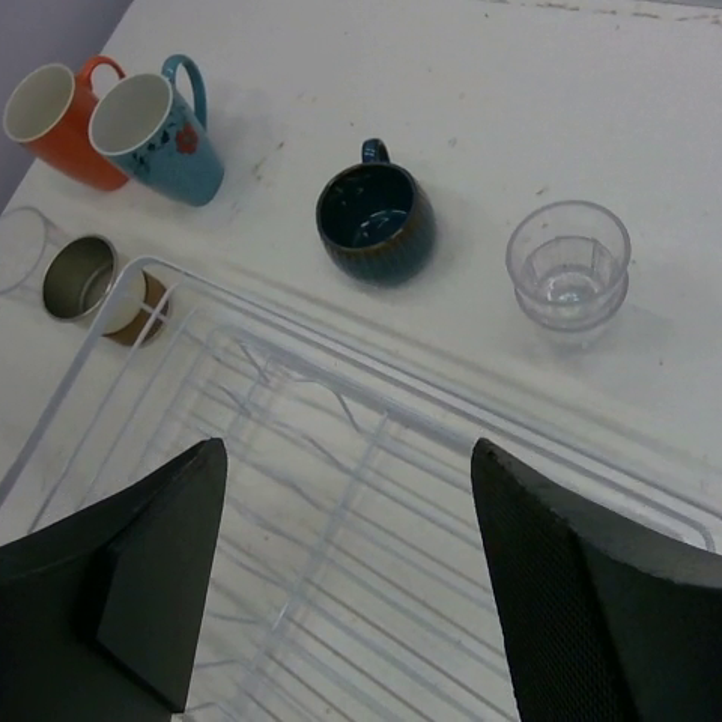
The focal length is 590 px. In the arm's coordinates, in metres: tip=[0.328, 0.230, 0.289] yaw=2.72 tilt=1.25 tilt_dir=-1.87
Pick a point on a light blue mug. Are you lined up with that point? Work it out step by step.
Light blue mug: pixel (149, 149)
Where the gripper would land if lowered straight down: (493, 529)
Gap right in the image ~ -0.230 m
Gap up in the image ~ 0.290 m
Image right, in the arm's axes = (cos(yaw), sin(yaw)) = (cos(2.72), sin(2.72)) = (-0.912, 0.409)
Image up, in the arm's axes = (-sin(yaw), cos(yaw)) = (-0.409, -0.912)
Move = gap right * image right + gap up * image up = -0.230 * (-0.912, 0.409) + 0.290 * (-0.409, -0.912) = (0.091, -0.359) m
New position = tip + move = (0.328, 0.230) + (0.091, -0.359) = (0.419, -0.129) m
Length of the move = sqrt(0.091**2 + (-0.359)**2) = 0.370 m
Lined up (within 0.02 m)? 0.370 >= 0.02, so no
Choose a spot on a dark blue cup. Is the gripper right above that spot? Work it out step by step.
Dark blue cup: pixel (373, 211)
Where the gripper would land if lowered straight down: (493, 529)
Gap right in the image ~ -0.070 m
Gap up in the image ~ 0.246 m
Image right, in the arm's axes = (cos(yaw), sin(yaw)) = (cos(2.72), sin(2.72)) = (-0.912, 0.409)
Image up, in the arm's axes = (-sin(yaw), cos(yaw)) = (-0.409, -0.912)
Move = gap right * image right + gap up * image up = -0.070 * (-0.912, 0.409) + 0.246 * (-0.409, -0.912) = (-0.037, -0.253) m
New position = tip + move = (0.328, 0.230) + (-0.037, -0.253) = (0.291, -0.023) m
Length of the move = sqrt((-0.037)**2 + (-0.253)**2) = 0.256 m
Lined up (within 0.02 m)? 0.256 >= 0.02, so no
